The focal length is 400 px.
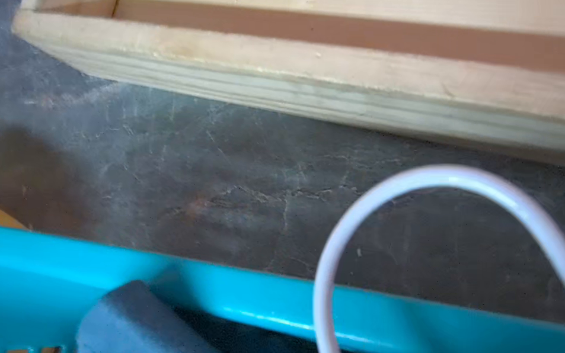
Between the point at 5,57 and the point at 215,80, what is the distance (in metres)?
0.239

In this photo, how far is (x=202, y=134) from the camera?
0.869 feet

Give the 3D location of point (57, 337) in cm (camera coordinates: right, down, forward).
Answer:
(-10.7, 7.4, 20.2)

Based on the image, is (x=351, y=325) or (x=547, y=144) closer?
(x=351, y=325)

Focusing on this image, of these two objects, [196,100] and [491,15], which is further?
[196,100]

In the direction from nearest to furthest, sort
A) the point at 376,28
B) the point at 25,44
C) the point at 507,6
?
the point at 507,6 → the point at 376,28 → the point at 25,44

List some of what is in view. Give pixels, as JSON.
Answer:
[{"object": "white wire hanger", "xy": [447, 177]}]

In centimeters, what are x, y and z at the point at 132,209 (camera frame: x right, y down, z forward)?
(-9.6, 2.2, 27.7)

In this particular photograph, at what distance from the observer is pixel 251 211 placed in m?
0.237

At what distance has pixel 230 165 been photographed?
250 millimetres

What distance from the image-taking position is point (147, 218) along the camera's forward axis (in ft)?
0.885

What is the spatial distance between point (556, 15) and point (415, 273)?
131mm

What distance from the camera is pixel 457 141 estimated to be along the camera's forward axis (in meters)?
0.181

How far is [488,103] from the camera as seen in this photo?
0.469 ft

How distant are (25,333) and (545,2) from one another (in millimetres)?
282

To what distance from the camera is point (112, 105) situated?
30.4 cm

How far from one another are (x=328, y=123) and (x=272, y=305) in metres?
0.137

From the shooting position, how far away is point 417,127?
0.184 m
